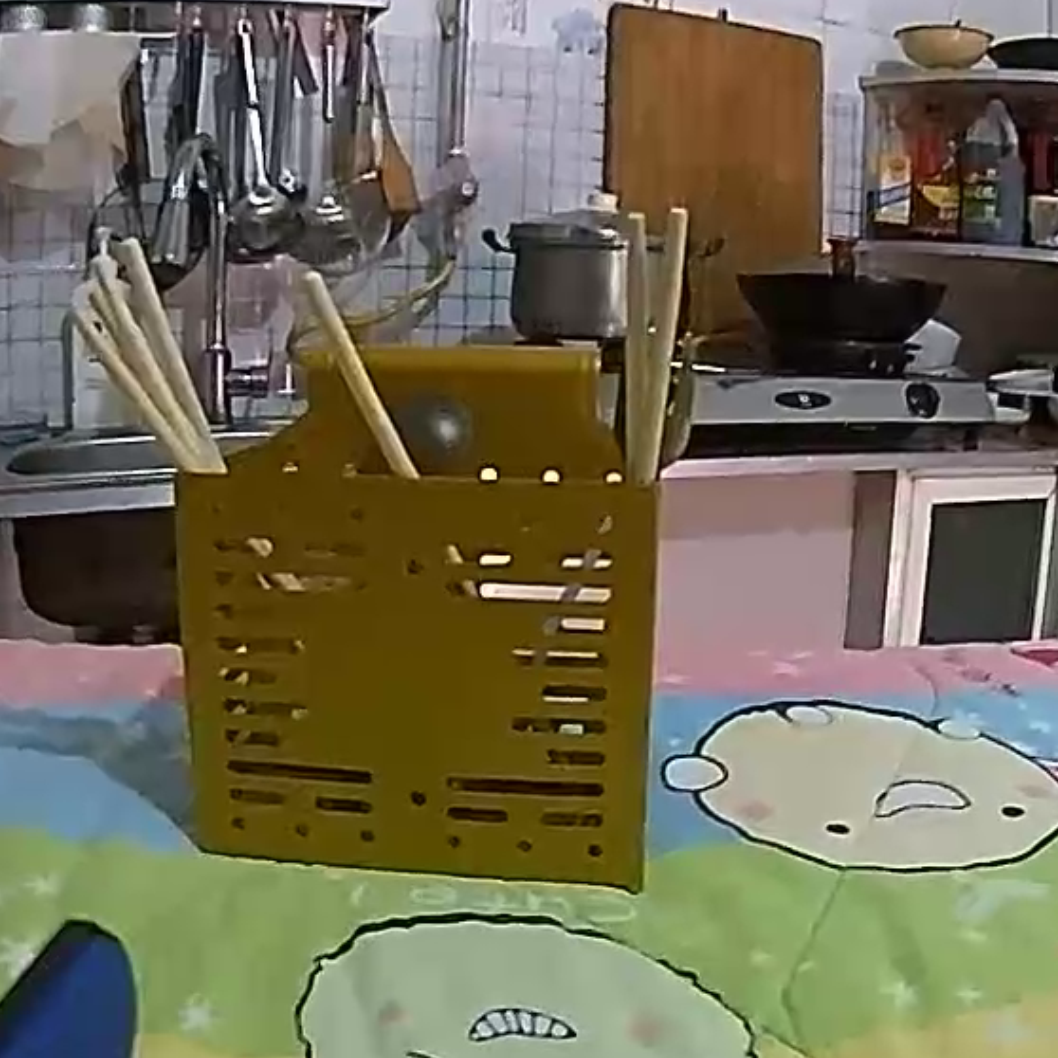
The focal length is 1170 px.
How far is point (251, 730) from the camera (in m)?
0.370
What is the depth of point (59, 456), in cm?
130.4
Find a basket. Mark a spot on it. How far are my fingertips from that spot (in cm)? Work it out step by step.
Where the fingertips would meet: at (618, 901), depth ~ 12.9 cm
Basket: at (418, 674), depth ~ 36.3 cm
Forward = object depth - fingertip depth = 36.3 - 12.9 = 23.4 cm
Right of the fingertips ~ -6.1 cm
Down from the fingertips ~ -0.7 cm
Total distance = sqrt(forward**2 + right**2 + down**2) = sqrt(23.4**2 + (-6.1)**2 + (-0.7)**2) = 24.2 cm
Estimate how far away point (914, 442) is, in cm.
160.9
